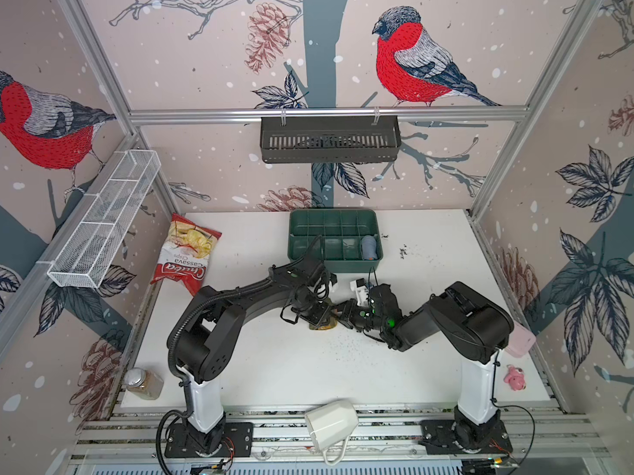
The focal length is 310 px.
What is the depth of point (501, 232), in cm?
110.0
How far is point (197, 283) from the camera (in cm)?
99.4
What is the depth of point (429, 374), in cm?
84.4
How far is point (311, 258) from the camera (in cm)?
78.0
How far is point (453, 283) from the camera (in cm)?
61.2
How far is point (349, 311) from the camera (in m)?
0.849
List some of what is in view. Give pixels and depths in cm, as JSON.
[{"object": "black hanging basket", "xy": [283, 141], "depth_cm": 94.7}, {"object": "glass jar with lid", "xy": [147, 385], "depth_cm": 76.2}, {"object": "white wire mesh basket", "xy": [82, 259], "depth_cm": 70.6}, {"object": "pink pig toy", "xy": [514, 377], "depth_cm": 81.9}, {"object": "red chips bag", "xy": [188, 245], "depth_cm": 105.3}, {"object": "grey rolled item in tray", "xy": [368, 244], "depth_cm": 104.0}]
